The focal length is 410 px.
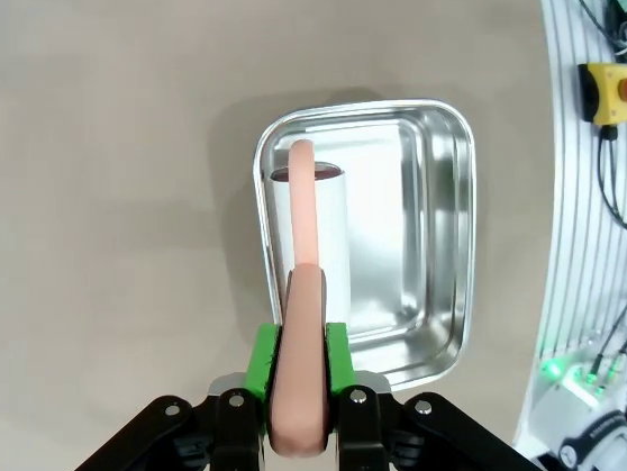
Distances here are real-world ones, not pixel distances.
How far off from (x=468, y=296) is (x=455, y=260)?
0.025m

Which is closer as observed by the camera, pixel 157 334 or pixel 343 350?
pixel 343 350

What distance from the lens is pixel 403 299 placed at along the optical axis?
30.5cm

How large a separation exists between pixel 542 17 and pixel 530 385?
528 millimetres

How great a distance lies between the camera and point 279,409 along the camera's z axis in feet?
0.346

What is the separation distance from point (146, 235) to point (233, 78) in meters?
0.118

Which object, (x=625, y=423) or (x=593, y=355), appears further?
(x=593, y=355)

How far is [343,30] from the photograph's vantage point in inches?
9.57

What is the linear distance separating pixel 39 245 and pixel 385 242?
25.0 centimetres

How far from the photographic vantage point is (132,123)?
0.777ft

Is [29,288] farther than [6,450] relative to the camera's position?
No

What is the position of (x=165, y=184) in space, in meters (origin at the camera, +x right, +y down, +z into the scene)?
(-0.096, -0.033, 0.252)

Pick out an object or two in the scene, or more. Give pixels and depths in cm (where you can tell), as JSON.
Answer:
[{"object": "pan", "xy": [464, 245], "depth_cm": 24.4}, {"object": "roll", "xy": [321, 227]}]

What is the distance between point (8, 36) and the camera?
7.90 inches

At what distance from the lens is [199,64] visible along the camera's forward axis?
0.235m

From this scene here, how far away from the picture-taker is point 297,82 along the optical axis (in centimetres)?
24.8

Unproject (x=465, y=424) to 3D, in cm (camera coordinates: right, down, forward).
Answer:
(3.9, 4.8, 9.2)

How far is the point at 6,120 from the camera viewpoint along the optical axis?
0.713 feet
